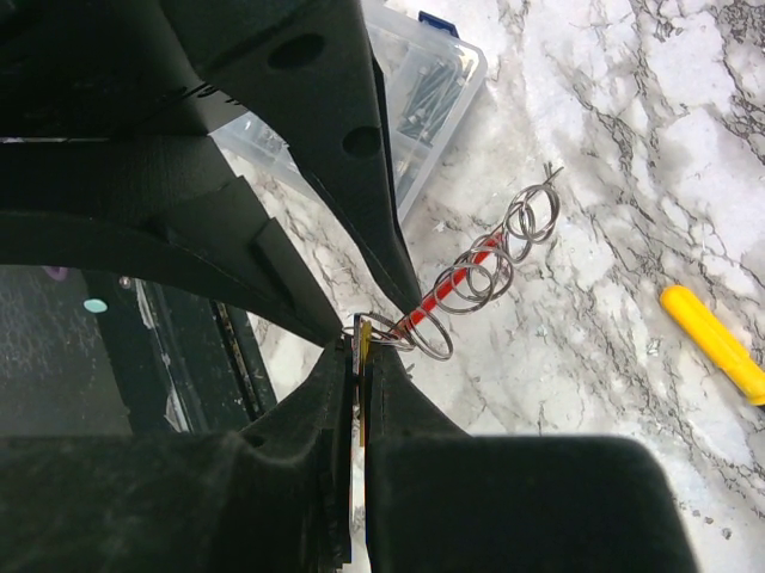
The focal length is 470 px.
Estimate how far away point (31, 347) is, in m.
0.467
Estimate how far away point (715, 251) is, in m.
0.286
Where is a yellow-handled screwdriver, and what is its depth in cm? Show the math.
Location: (681, 303)
Edge pixels: (706, 354), (730, 333)
Span in the image = sqrt((730 - 706)**2 + (354 - 333)**2) = 32 px
True span ~ 1.8 cm
Distance = focal length * true span / span in the image = 470 * 1.8 / 32 = 26.4 cm
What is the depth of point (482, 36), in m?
0.326
